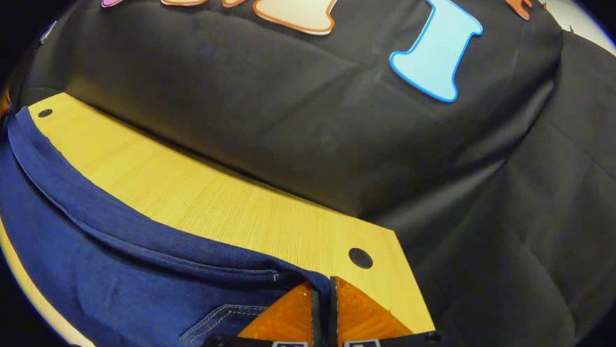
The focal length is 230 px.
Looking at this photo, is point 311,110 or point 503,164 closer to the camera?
point 311,110

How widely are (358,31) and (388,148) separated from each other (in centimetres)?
27.1

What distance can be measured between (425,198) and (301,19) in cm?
54.2

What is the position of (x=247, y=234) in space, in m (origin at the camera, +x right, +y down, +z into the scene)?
(-0.096, 0.107, 0.329)

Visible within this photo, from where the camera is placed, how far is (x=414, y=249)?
0.623 meters

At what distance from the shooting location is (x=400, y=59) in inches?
13.18

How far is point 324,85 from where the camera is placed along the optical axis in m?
0.362

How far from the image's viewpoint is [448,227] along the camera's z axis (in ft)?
1.902

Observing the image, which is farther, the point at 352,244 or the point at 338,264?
the point at 352,244

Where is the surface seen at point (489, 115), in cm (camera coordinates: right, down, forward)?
(44.3, -17.1, 39.1)

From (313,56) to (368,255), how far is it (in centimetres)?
43.9

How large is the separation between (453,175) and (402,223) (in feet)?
0.671

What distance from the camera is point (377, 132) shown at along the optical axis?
0.407 metres

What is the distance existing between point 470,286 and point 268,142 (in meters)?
0.716

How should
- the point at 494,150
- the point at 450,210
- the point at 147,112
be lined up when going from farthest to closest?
the point at 450,210
the point at 494,150
the point at 147,112

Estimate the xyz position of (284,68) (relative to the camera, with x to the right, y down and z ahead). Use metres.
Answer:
(-0.044, -0.205, 0.344)

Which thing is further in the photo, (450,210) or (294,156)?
(450,210)

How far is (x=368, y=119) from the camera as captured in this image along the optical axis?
39.4 cm

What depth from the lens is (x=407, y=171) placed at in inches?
18.21

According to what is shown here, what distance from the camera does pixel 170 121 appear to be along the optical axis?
1.271ft

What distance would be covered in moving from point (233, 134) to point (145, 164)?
19.0 centimetres

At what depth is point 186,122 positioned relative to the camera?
39.0cm

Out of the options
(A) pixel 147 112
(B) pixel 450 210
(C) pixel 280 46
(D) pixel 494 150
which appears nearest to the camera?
(C) pixel 280 46
